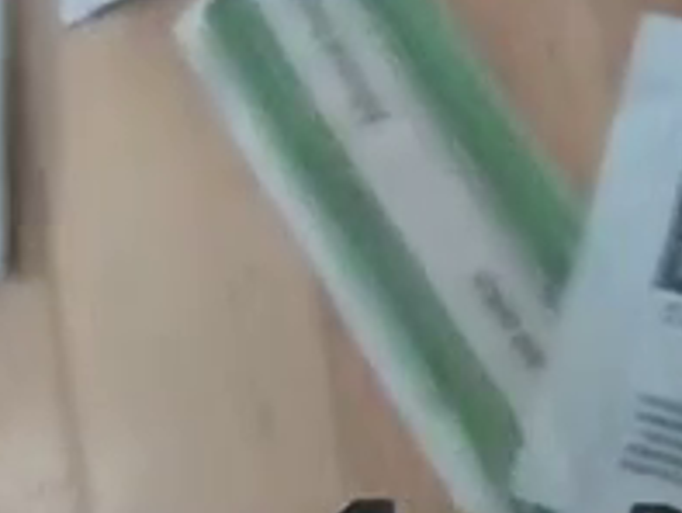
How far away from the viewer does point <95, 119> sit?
Depth: 6.7 inches.

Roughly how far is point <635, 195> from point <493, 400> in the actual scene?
1.2 inches

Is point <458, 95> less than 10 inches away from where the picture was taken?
Yep.

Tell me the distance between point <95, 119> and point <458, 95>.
~2.3 inches

